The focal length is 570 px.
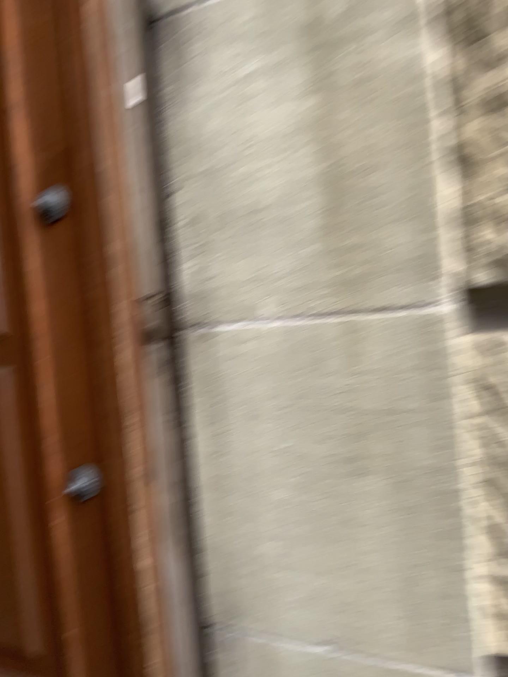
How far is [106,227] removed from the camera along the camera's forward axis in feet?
3.19

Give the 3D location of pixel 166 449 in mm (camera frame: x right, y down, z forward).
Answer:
(-162, 207, 1036)

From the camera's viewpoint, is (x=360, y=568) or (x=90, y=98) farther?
(x=90, y=98)

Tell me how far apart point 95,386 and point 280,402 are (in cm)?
37

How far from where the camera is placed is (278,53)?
84cm

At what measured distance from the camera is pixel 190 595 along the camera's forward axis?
3.48 ft

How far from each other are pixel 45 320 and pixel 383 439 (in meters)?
0.65

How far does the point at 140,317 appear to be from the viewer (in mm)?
1015

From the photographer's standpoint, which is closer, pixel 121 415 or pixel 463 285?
pixel 463 285

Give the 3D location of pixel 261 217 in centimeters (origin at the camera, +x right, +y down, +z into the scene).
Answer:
(1, -18, 87)

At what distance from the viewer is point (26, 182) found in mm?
1050

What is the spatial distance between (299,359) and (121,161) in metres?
0.48

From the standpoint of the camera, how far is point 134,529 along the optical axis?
994 mm

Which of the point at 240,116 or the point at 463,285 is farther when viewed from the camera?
the point at 240,116

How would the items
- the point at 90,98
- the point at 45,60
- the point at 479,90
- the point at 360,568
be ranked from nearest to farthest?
the point at 479,90, the point at 360,568, the point at 90,98, the point at 45,60

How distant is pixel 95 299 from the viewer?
3.28 ft

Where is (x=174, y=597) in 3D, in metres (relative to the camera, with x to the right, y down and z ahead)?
(-0.15, 0.48, 1.04)

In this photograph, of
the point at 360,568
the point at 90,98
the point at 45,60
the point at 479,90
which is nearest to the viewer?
the point at 479,90

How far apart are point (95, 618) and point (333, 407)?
65cm

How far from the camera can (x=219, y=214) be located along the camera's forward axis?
90cm

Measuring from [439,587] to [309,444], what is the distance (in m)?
0.26

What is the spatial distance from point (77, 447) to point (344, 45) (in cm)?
82

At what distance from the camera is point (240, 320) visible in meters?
0.90
